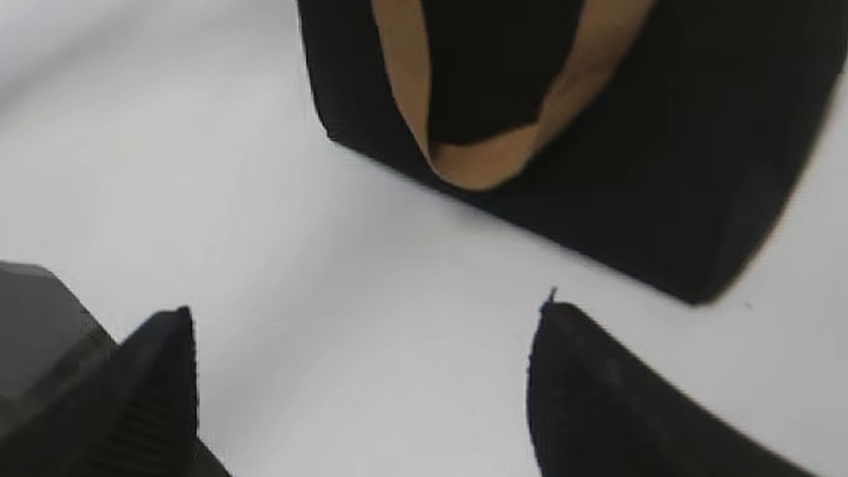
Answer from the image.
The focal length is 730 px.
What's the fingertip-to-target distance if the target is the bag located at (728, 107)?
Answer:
21.8 cm
